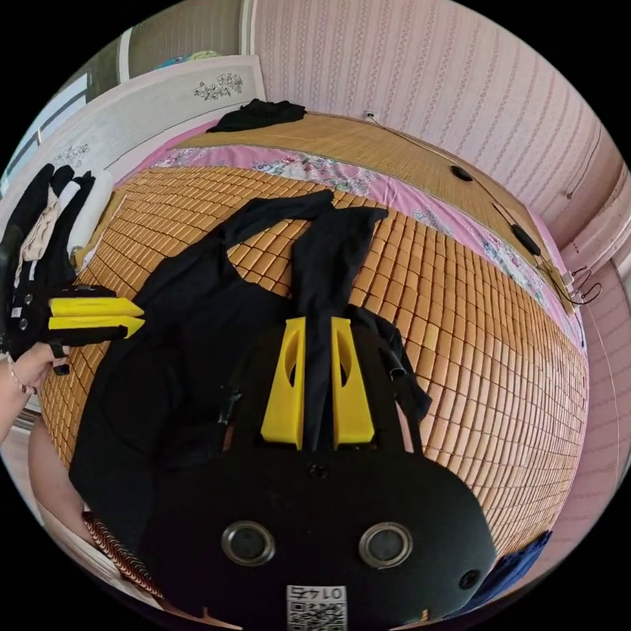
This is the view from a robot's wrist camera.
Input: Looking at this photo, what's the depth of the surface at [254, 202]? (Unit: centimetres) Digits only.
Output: 31.2
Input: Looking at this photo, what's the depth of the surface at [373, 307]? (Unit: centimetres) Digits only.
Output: 25.9
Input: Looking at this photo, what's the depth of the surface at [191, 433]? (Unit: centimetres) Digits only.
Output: 17.3
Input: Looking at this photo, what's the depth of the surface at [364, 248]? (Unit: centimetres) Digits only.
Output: 30.1
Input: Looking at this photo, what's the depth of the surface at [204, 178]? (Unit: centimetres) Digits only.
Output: 39.5
